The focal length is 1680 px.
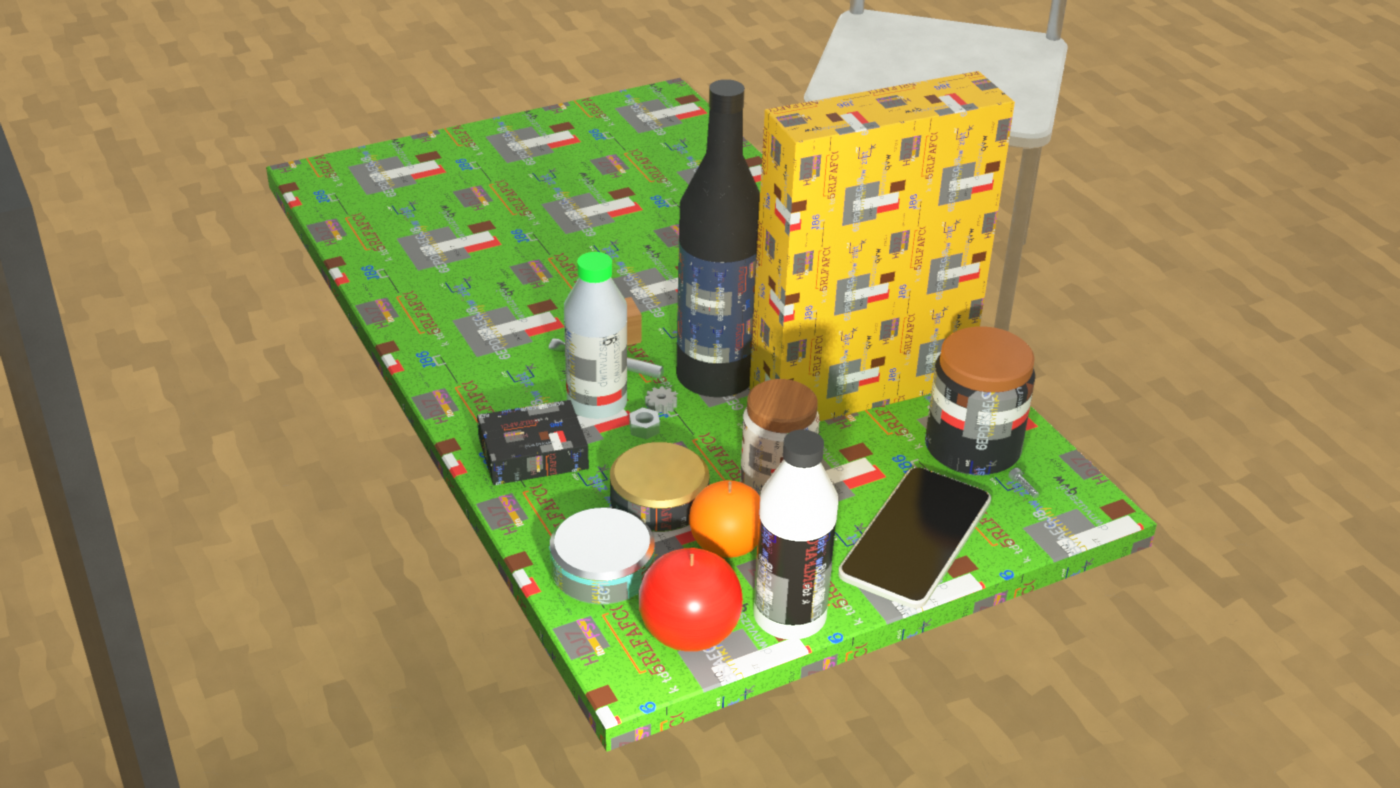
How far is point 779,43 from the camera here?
4.181 meters

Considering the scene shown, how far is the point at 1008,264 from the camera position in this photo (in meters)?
3.063

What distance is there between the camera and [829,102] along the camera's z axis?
140.1 cm

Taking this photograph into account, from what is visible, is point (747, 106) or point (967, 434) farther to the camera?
point (747, 106)

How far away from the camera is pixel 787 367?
58.53 inches

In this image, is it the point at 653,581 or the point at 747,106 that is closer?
the point at 653,581

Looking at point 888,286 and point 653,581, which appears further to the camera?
point 888,286

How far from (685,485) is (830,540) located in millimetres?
179

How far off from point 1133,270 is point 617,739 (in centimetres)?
239.4

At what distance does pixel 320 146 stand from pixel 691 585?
2.680 m

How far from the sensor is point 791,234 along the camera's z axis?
1.399 m

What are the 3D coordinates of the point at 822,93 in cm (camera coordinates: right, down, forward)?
(21.9, -53.6, 299.6)

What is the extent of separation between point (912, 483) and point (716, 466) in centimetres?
17.3

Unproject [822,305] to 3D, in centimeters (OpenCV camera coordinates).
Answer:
(10.6, -7.7, 146.0)

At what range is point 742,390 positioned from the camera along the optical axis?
1.575 meters

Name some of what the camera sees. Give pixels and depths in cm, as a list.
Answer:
- gear (661, 400): 154.7 cm
- phone (915, 537): 141.0 cm

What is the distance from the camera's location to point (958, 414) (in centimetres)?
144.9

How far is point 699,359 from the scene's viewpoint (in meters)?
1.546
